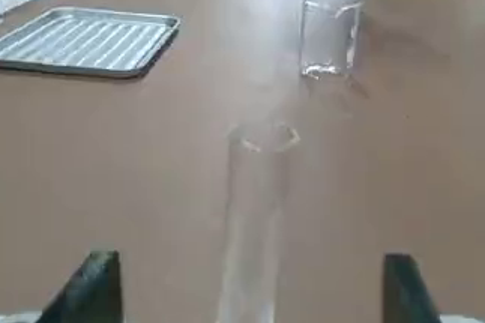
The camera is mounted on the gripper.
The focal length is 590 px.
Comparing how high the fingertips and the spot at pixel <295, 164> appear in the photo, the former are lower.
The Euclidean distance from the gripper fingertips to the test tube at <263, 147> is 1.3in.
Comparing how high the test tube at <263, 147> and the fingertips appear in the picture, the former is higher.
